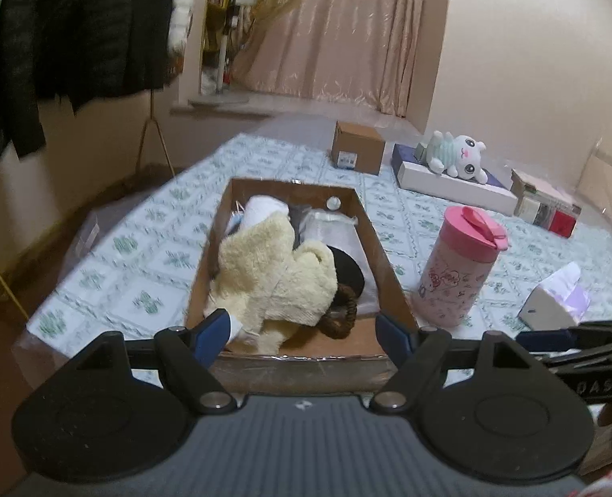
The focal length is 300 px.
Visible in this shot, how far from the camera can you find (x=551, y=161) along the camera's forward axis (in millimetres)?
1358

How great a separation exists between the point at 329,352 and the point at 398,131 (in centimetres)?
133.8

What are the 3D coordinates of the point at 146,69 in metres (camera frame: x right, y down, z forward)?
(-0.527, -0.590, 0.754)

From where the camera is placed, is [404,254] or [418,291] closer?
[418,291]

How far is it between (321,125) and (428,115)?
26.33 inches

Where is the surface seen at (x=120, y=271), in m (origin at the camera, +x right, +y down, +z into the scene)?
(-0.250, 0.033, 0.348)

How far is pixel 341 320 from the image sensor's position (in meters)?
0.33

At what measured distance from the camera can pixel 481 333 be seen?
0.35m

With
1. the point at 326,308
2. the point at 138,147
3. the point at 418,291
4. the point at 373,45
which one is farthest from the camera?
the point at 373,45

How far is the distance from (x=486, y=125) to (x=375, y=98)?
967 millimetres

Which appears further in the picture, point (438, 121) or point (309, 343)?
point (438, 121)

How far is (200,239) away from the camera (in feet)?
1.43

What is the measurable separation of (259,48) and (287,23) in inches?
12.24

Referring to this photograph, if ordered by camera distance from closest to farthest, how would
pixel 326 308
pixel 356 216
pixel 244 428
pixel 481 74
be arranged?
pixel 244 428, pixel 326 308, pixel 356 216, pixel 481 74

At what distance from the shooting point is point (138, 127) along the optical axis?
1.41 meters

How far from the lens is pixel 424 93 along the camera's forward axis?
1.51 metres

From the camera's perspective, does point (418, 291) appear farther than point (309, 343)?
Yes

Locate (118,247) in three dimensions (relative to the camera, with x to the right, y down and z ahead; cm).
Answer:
(-28.0, 0.0, 38.4)

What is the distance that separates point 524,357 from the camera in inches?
2.68

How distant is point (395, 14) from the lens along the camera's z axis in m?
1.63

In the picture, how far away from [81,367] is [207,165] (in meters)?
0.67

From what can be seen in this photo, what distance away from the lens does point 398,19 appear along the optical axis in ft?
5.36

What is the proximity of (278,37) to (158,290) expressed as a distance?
228.5 centimetres
